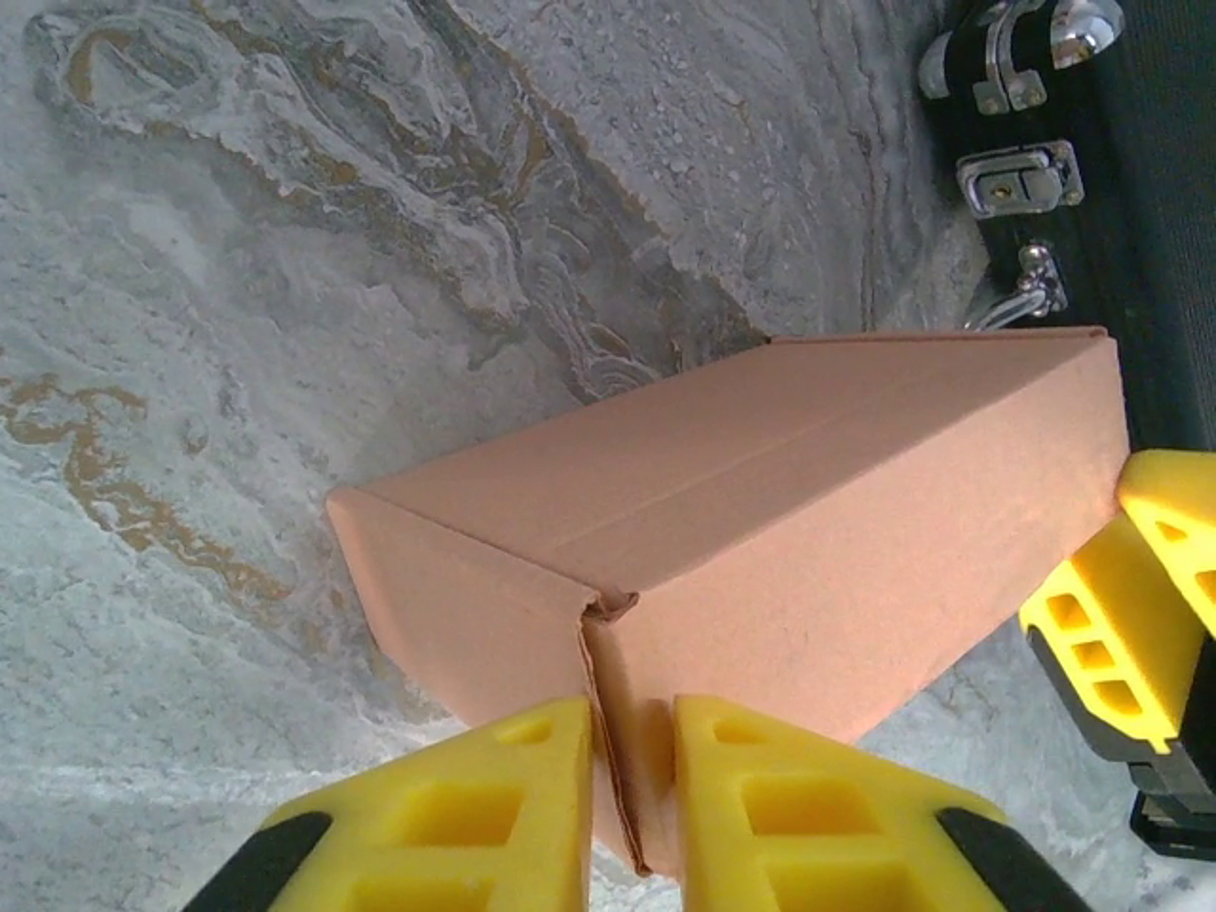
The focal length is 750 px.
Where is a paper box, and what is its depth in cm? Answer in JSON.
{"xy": [783, 531], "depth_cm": 10.4}
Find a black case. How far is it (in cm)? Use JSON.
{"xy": [1070, 105], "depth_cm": 24.2}
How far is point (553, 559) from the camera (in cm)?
10.5
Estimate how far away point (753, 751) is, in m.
0.07
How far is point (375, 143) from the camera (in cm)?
16.1
